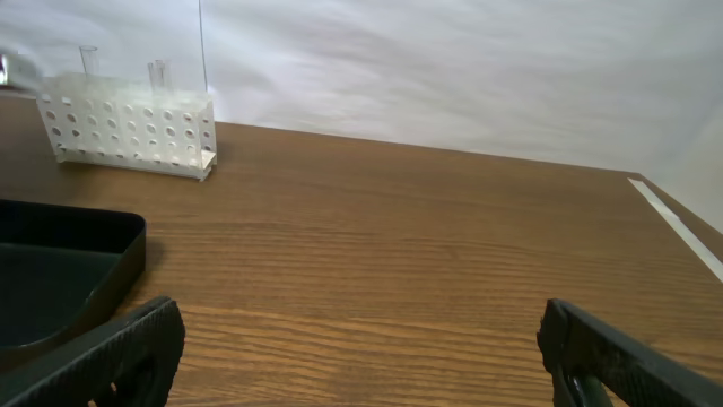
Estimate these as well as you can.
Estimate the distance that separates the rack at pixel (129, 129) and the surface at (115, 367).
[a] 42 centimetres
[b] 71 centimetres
a

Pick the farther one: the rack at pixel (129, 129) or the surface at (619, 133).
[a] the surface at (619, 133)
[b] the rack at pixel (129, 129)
a

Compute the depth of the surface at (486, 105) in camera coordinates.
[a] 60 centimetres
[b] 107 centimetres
a

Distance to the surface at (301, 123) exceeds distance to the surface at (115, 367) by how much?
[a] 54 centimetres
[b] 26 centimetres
a

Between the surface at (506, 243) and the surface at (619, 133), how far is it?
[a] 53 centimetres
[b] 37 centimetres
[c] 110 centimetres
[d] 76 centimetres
b

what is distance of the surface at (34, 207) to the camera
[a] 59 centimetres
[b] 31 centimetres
b

